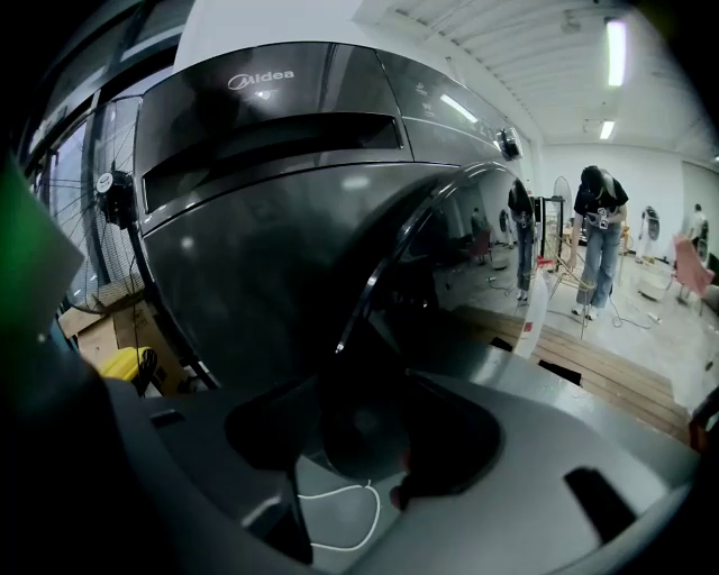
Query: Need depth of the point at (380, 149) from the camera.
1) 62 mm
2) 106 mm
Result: 2
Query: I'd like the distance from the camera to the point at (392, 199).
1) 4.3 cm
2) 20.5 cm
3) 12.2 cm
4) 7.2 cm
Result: 3
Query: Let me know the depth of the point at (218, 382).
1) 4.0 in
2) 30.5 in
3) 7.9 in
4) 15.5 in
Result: 1
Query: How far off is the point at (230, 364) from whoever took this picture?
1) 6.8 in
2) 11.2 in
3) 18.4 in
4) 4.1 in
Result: 4
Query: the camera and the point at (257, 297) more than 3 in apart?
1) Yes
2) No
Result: 1
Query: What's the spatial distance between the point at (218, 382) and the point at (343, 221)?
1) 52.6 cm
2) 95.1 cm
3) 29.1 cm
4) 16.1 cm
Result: 4
